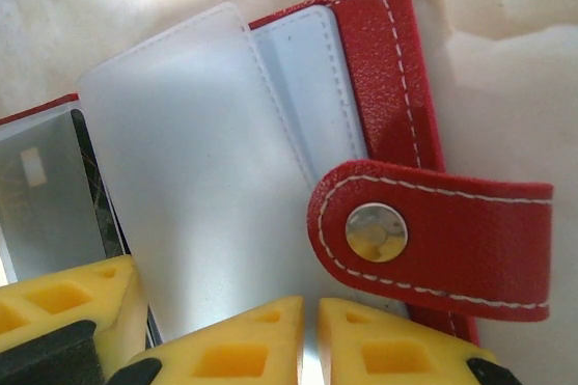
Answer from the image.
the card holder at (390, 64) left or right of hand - right
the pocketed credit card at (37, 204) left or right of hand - left
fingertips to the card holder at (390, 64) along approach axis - 0.006 meters
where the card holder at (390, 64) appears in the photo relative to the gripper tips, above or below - above
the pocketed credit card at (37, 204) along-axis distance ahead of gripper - 0.037 meters
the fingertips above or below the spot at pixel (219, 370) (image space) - above
